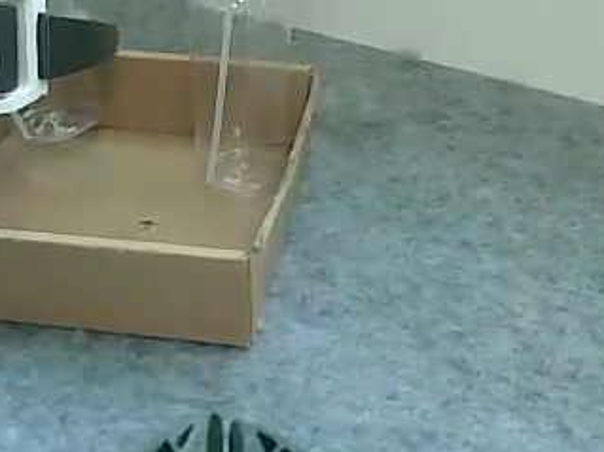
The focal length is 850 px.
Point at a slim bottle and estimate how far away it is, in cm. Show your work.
Pixel: (237, 36)
Edges: (192, 6), (269, 6)
Size in the image = 269 - 192 = 77 px
True size: about 3.1 cm
Distance = focal length * true size / size in the image = 850 * 3.1 / 77 = 34.2 cm
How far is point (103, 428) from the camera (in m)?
0.272
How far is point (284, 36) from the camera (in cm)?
35.3
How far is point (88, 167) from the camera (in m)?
0.395
